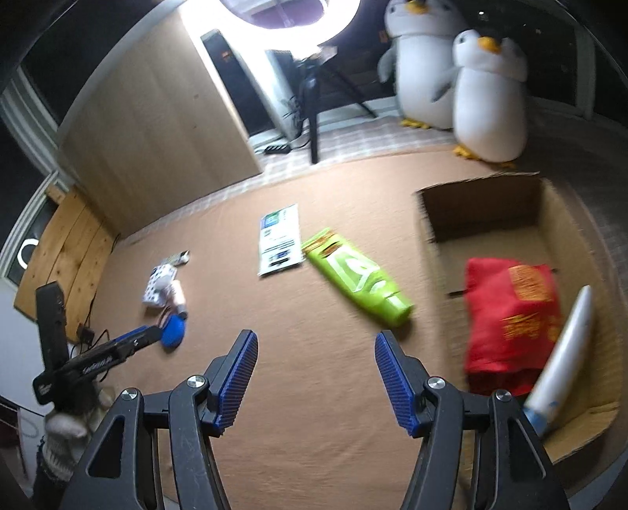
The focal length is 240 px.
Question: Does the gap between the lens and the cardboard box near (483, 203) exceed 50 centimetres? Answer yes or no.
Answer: No.

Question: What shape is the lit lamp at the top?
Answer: The lit lamp is ring-shaped.

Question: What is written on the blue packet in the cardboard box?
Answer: The packet in the cardboard box is red with gold markings, not blue.

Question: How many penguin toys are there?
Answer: Two

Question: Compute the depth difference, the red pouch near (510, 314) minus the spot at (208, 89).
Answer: -17.2 centimetres.

